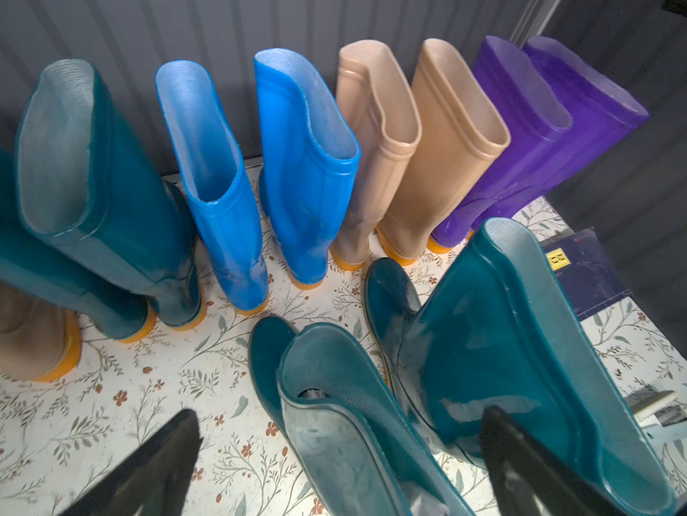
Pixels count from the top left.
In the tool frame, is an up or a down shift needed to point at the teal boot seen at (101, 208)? Up
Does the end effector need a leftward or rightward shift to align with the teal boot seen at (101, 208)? Left
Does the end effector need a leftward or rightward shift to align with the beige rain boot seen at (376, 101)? Right
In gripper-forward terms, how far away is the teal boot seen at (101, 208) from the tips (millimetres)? Approximately 124 millimetres
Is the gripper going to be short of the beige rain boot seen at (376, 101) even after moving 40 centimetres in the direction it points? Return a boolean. False
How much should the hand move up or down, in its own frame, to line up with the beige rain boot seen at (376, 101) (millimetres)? Up 88 millimetres
